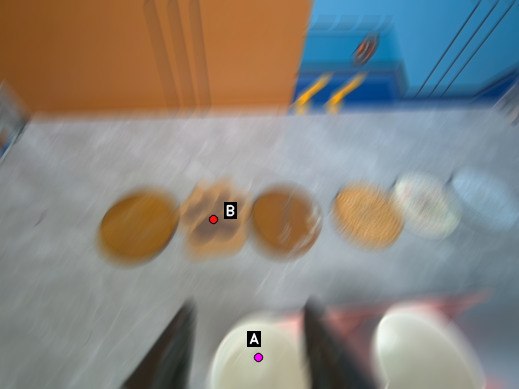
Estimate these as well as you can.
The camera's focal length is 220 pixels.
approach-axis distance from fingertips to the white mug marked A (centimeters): 8
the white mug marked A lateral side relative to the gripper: right
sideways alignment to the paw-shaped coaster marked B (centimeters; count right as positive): -5
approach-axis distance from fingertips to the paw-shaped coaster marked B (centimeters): 23
